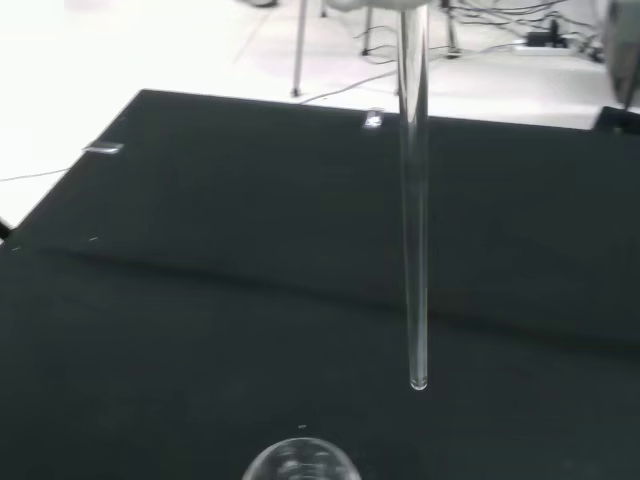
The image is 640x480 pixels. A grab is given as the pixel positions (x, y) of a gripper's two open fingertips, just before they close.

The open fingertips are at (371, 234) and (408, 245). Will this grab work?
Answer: No

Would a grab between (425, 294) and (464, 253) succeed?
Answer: No

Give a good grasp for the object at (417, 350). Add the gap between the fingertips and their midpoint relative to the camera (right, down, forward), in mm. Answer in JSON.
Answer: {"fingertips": [[400, 242], [440, 251]], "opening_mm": 27, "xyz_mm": [66, 4, 416]}

